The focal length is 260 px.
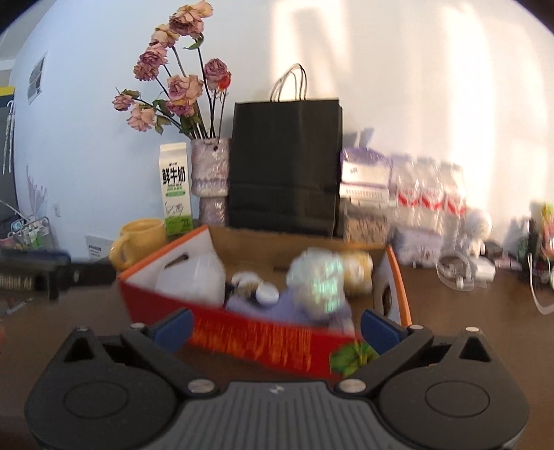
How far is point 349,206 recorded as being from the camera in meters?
0.52

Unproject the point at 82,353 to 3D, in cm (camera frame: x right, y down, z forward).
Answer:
(-6.7, 3.6, 6.4)

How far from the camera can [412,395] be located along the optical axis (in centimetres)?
4.8

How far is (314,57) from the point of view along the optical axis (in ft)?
1.70

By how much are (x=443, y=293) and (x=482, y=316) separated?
0.09 metres

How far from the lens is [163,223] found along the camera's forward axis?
468mm

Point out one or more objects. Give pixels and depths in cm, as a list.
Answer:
- vase (210,180): 60.2 cm
- black paper bag (286,166): 54.4 cm
- milk carton (177,189): 59.2 cm

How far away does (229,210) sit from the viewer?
2.055 feet

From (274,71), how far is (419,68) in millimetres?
379

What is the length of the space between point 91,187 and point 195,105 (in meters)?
0.82

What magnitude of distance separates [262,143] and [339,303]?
0.42 meters

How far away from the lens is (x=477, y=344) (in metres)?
0.07

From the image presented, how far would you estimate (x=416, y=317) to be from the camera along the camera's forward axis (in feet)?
1.07

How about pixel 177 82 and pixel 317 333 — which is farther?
pixel 177 82

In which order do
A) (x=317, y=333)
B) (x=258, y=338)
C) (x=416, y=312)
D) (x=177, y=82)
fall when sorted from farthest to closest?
(x=177, y=82), (x=416, y=312), (x=258, y=338), (x=317, y=333)

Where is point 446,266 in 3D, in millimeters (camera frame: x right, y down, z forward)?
(359, 35, 463)

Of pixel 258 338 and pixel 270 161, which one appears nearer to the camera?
pixel 258 338

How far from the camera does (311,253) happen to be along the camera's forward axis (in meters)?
0.28
